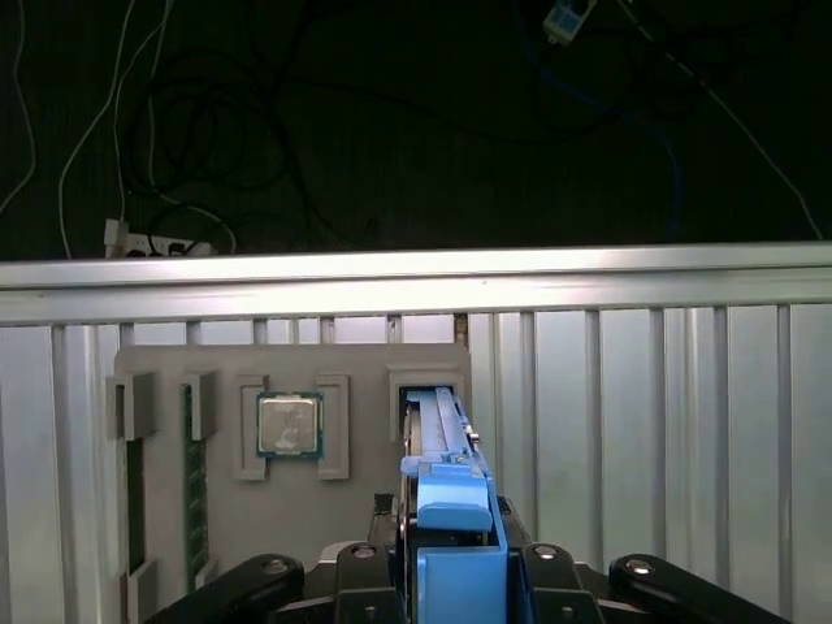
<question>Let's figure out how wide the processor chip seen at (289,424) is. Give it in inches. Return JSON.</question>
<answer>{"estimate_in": 1.4}</answer>
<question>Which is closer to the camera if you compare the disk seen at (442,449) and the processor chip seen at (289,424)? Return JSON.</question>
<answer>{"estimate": "disk"}</answer>
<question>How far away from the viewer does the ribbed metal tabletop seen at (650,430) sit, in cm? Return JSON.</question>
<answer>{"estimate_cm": 31.5}</answer>
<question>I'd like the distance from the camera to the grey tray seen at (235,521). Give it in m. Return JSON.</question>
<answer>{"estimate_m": 0.299}</answer>
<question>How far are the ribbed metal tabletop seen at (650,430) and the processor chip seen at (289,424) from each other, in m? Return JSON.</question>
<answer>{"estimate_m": 0.217}</answer>
